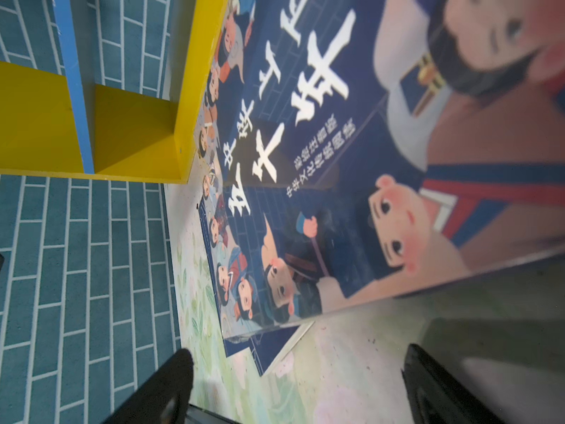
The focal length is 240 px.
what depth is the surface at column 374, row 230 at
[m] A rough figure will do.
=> 0.07
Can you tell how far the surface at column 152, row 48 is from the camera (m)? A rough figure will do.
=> 0.62
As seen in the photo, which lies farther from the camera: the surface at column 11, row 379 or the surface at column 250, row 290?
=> surface at column 11, row 379
